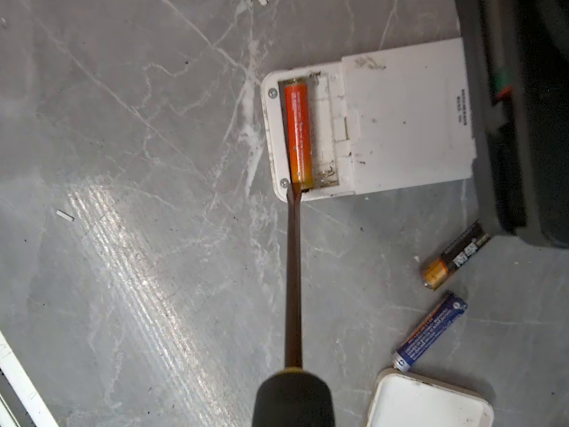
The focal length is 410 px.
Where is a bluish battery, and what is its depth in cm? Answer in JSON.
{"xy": [430, 332], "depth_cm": 19.4}
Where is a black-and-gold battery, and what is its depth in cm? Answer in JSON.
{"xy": [455, 256], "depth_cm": 19.0}
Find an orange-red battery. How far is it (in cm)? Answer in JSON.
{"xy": [299, 133], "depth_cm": 18.3}
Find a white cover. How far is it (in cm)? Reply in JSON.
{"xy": [427, 421], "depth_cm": 20.5}
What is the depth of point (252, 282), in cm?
20.5
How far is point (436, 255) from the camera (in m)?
0.20
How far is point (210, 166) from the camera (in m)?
0.20
